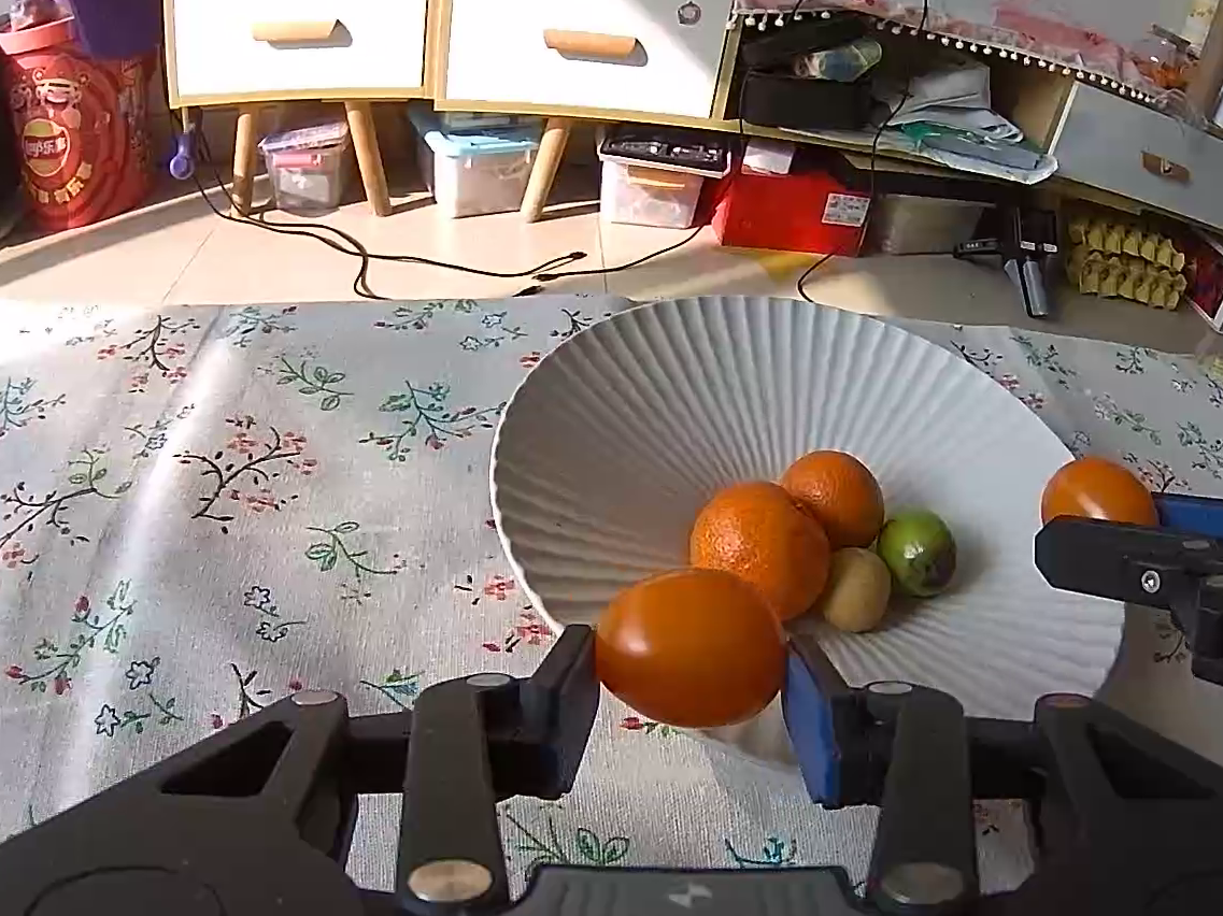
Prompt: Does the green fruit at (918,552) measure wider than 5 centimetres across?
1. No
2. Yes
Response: 1. No

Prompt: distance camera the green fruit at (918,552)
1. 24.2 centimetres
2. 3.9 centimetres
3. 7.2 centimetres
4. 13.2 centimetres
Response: 1. 24.2 centimetres

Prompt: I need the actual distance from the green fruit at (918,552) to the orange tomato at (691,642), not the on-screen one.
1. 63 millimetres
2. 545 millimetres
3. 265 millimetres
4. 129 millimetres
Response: 4. 129 millimetres

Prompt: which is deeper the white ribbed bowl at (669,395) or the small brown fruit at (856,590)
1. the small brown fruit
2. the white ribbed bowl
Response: 2. the white ribbed bowl

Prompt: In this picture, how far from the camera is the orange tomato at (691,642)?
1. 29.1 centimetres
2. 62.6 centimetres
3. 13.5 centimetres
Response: 3. 13.5 centimetres

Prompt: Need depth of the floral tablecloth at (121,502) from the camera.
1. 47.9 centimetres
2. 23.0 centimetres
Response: 2. 23.0 centimetres

